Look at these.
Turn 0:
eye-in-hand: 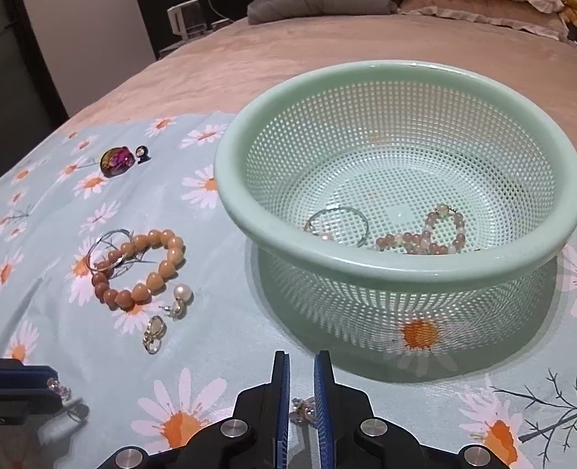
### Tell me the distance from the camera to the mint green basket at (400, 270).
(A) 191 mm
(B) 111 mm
B

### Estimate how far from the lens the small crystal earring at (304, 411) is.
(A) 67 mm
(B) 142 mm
B

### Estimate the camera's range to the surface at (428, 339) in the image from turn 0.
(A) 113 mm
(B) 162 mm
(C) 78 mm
B

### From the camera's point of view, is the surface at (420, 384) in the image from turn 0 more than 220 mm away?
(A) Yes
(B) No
B

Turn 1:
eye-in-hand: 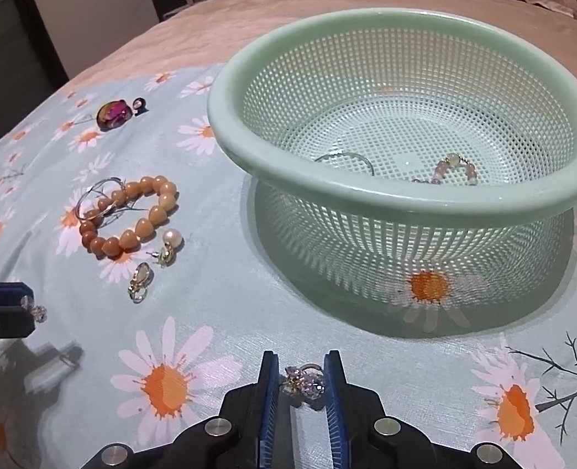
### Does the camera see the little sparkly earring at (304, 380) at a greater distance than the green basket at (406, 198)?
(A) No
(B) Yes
B

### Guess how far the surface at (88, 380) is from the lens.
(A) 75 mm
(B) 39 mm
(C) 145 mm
C

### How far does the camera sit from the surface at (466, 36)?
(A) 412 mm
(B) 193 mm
B

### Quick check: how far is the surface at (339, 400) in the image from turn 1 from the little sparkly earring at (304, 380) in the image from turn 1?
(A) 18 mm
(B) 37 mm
B

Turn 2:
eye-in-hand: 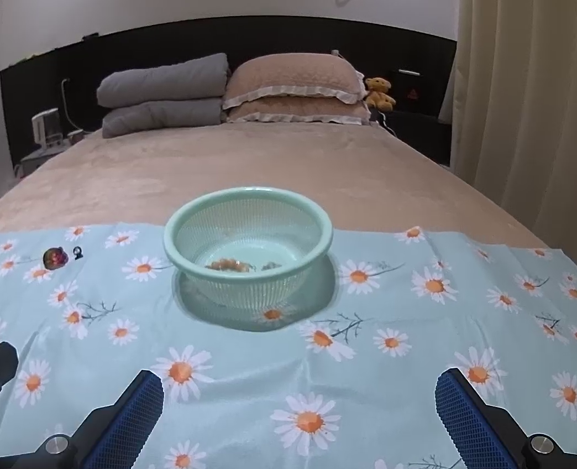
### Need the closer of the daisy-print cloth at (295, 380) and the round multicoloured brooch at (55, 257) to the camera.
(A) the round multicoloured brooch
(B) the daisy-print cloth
B

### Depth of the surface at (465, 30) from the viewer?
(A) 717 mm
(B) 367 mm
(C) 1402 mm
C

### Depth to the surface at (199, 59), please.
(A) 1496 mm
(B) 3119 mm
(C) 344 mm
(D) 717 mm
A

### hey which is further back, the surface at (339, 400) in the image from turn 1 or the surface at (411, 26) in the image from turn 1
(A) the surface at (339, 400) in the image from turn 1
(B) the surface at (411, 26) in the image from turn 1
B

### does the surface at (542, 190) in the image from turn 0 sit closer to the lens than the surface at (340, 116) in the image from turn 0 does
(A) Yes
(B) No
A

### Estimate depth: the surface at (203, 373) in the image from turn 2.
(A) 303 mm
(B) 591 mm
A

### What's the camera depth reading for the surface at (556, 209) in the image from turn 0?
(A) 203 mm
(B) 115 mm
B

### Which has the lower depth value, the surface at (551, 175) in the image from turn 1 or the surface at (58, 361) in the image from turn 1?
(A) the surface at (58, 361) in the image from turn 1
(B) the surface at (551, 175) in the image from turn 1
B

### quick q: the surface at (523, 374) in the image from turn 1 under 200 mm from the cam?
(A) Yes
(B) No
A

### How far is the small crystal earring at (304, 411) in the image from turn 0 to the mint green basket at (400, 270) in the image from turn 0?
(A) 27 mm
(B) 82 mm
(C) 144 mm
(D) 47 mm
B

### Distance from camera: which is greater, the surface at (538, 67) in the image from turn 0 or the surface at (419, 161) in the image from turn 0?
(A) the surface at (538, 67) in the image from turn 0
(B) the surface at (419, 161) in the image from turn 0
A

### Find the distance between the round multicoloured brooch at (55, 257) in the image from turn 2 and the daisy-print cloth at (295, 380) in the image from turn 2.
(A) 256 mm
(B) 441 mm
B

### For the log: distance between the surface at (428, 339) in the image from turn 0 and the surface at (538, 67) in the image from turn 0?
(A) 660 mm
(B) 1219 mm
A

